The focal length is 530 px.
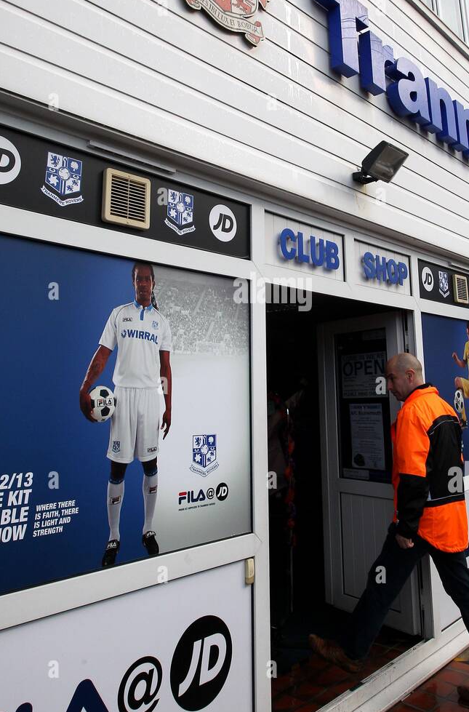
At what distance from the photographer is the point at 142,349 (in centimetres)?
222

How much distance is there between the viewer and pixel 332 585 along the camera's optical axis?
433 centimetres

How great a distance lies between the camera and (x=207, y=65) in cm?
255

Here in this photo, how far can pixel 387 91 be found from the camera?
3763 millimetres

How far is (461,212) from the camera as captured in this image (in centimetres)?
453

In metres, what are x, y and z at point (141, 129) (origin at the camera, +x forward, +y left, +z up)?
(2.24, 0.40, 0.97)

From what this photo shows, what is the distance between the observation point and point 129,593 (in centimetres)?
211

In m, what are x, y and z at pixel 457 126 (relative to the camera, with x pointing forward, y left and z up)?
(4.53, -2.02, 2.08)

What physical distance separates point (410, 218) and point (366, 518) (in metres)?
2.31

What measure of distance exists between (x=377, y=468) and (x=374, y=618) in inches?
45.9

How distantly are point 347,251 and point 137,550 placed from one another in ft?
7.10

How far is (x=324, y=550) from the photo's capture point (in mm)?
4401

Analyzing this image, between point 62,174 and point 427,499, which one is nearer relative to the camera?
point 62,174

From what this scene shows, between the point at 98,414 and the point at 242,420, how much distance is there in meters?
0.76

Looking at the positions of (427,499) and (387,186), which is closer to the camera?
(427,499)

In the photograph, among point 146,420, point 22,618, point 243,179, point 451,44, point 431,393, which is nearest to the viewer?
point 22,618

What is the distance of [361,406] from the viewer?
4150mm

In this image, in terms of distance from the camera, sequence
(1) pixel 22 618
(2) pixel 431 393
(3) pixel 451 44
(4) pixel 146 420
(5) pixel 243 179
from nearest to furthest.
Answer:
(1) pixel 22 618
(4) pixel 146 420
(5) pixel 243 179
(2) pixel 431 393
(3) pixel 451 44

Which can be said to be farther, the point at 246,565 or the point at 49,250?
the point at 246,565

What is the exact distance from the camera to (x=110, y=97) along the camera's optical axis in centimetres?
215

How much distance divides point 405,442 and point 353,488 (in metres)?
1.28

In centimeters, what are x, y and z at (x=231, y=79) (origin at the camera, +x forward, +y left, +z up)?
(265, 1, 143)

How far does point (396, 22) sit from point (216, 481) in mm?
3869
